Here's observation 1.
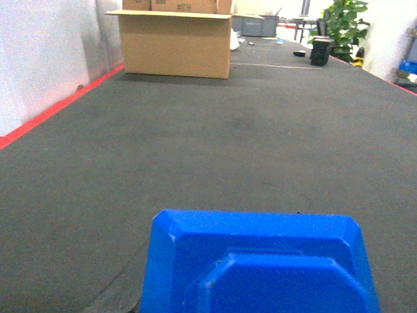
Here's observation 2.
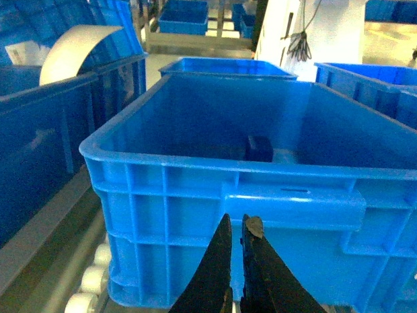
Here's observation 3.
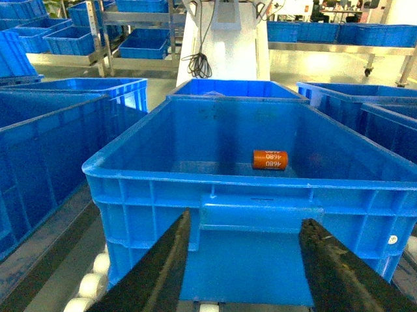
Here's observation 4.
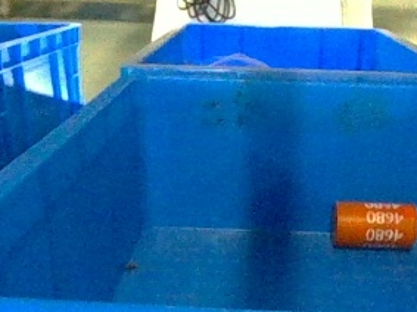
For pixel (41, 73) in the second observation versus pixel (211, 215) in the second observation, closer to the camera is pixel (211, 215) in the second observation.
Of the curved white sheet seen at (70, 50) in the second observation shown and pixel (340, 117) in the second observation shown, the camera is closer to pixel (340, 117) in the second observation shown.
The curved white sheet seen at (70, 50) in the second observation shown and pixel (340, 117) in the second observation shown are 19.5 in apart.
